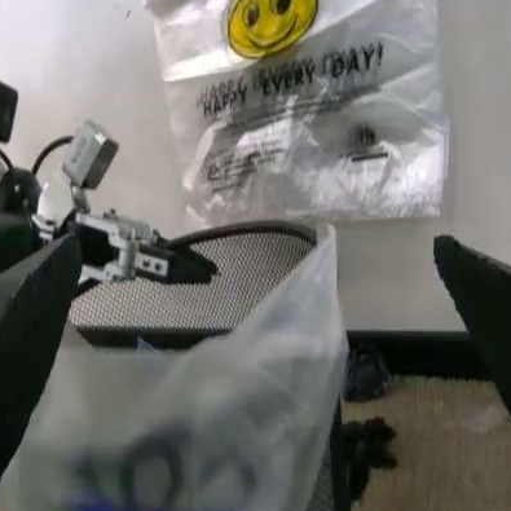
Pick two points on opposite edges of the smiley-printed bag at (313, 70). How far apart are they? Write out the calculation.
True span ≈ 32.2 cm
Edge pixels: (163, 77), (438, 65)
Span in pixels = √((438 − 163)² + (77 − 65)²) = 275 px
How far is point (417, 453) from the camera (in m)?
0.472
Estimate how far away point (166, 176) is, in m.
0.666
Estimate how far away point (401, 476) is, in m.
0.456
